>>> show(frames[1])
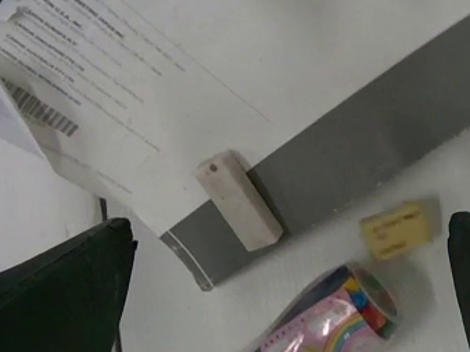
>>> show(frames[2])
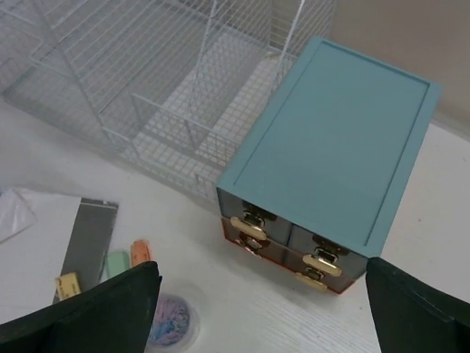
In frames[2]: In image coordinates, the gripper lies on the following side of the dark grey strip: right.
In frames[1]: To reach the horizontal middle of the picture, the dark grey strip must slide left.
